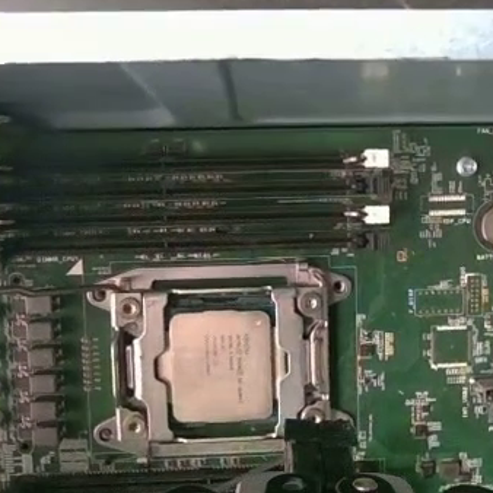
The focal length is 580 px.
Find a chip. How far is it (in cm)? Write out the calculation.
Position in the image: (215, 365)
Opposite edges: (159, 366), (272, 366)
Size in the image = 272 - 159 = 113 px
Actual size: about 4.4 cm
Distance from the camera = focal length * actual size / size in the image = 580 * 4.4 / 113 = 22.6 cm
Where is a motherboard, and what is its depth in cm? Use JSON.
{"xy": [78, 324], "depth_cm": 22.9}
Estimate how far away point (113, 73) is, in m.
0.160
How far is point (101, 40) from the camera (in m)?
0.078
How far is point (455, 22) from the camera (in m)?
0.080
